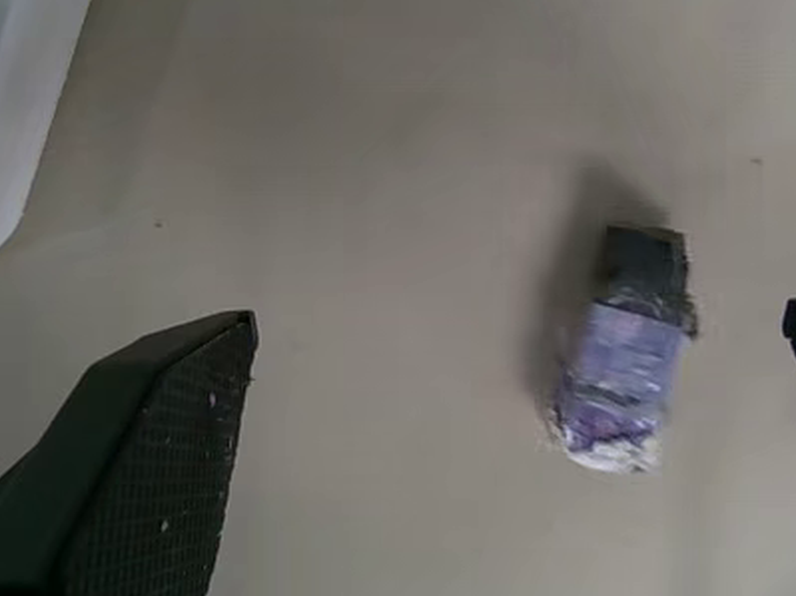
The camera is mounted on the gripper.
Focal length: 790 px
Input: Give the depth of the small grey cylinder relative to the camera.
Output: approx. 5.4 in
Input: How broad is the small grey cylinder?
Output: approx. 0.7 in
Input: From end to end, how long is the small grey cylinder?
Output: approx. 1.8 in
